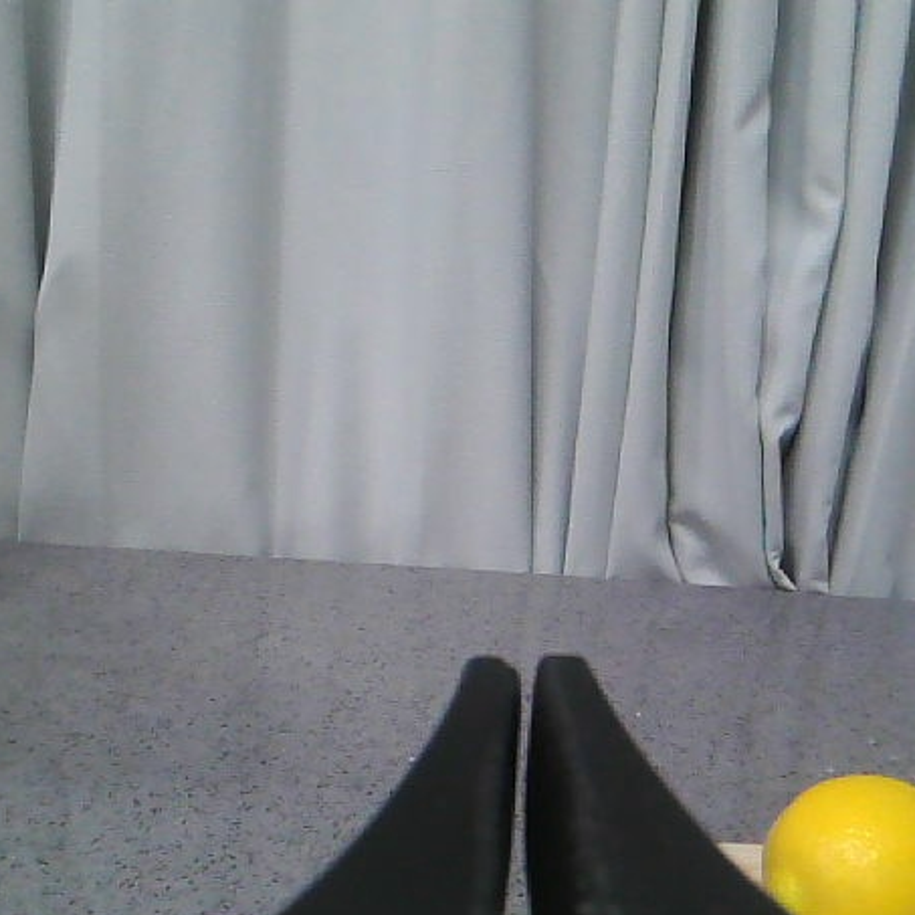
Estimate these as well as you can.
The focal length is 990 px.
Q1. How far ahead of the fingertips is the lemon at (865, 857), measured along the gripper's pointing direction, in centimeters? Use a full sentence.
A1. The forward distance from the fingertips along the tool axis to the lemon at (865, 857) is 18.2 cm.

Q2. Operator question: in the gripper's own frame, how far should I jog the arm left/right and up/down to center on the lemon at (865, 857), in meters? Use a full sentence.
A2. The alignment correction needed for the lemon at (865, 857) in the gripper's frame is 0.122 m to the right and 0.188 m down.

